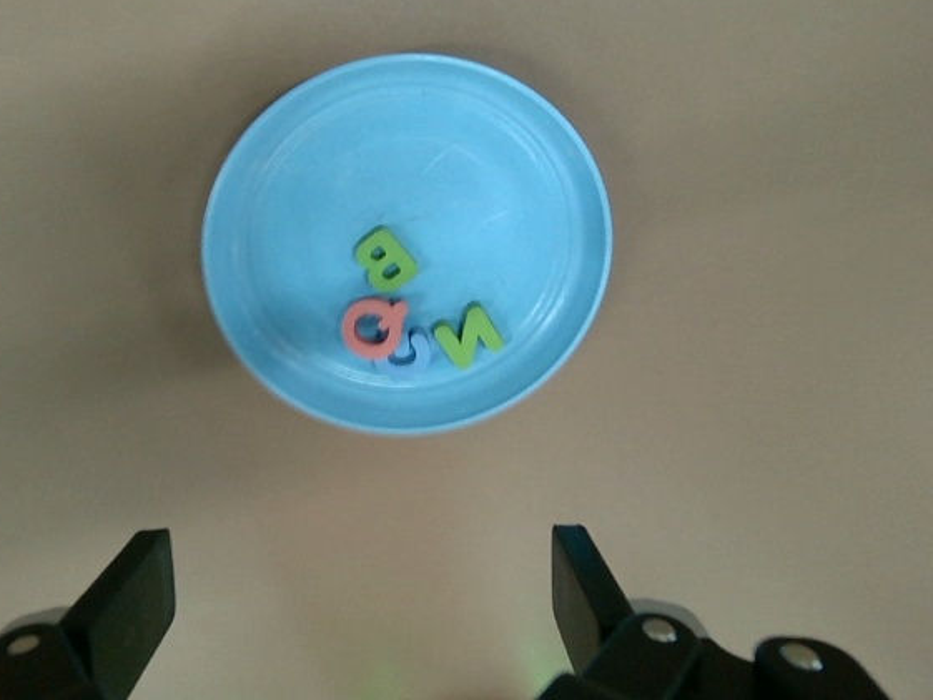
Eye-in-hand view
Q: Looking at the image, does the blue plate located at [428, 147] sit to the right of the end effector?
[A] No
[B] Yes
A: B
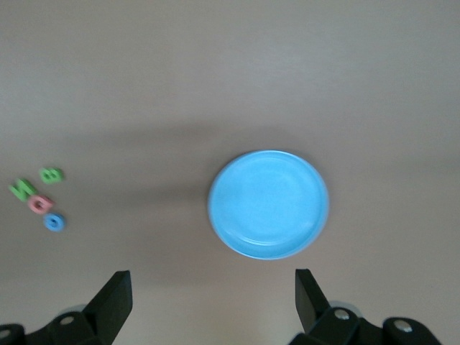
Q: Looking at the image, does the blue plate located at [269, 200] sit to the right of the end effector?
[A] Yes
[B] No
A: A
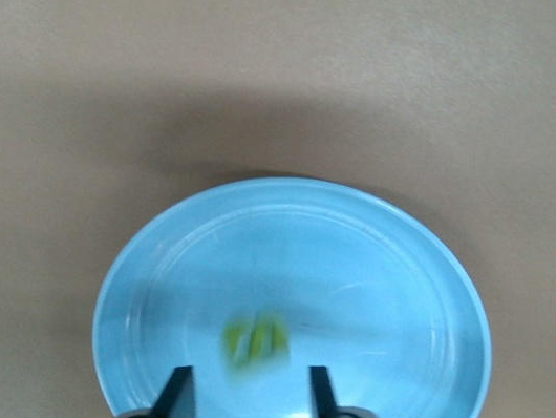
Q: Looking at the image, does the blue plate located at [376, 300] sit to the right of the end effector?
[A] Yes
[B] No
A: A
